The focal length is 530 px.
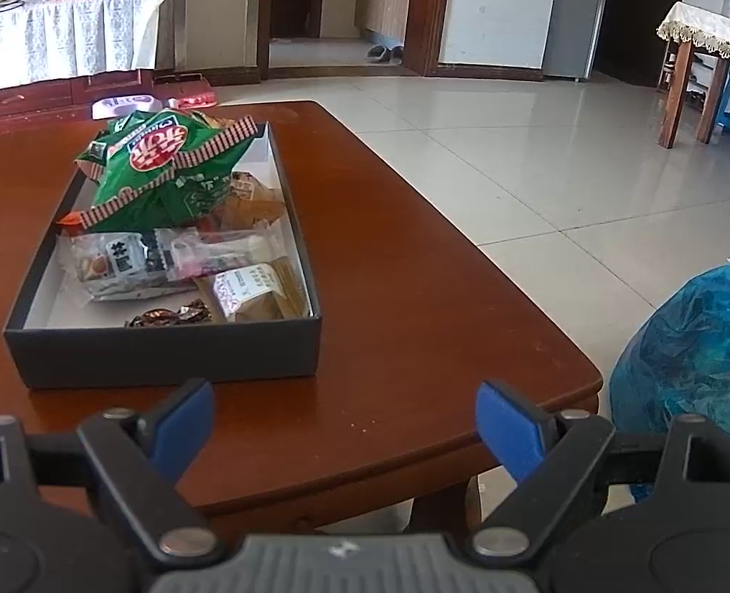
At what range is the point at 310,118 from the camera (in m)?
0.655

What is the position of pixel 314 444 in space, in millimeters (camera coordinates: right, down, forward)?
(-26, 76, 266)

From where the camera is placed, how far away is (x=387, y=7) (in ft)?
10.577

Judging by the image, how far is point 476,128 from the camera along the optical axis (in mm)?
2173

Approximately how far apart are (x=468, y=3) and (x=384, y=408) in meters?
3.009

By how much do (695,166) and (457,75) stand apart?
147.0cm

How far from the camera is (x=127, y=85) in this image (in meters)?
1.818

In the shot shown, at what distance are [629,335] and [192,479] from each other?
112.4 cm

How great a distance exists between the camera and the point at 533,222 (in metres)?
1.521

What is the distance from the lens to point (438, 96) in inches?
99.71

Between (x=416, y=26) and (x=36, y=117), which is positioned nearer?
(x=36, y=117)

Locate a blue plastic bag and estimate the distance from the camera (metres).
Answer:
[726,363], 0.694 metres

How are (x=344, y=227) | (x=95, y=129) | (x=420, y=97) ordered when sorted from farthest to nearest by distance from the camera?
(x=420, y=97)
(x=95, y=129)
(x=344, y=227)

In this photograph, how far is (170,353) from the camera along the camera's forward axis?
0.270 m

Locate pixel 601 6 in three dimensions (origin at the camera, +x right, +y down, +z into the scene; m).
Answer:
(1.694, -2.008, 3.086)

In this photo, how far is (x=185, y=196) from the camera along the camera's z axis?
1.033 feet

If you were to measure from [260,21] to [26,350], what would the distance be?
244.1cm

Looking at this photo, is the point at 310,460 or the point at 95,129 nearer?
the point at 310,460
